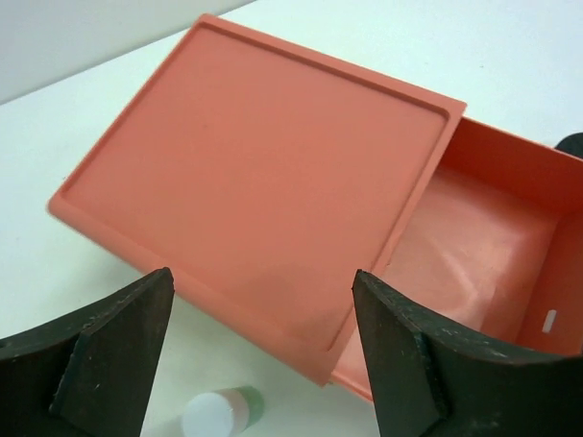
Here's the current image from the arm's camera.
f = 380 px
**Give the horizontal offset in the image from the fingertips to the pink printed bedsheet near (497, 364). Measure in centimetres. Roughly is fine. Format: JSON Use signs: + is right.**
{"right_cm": null}

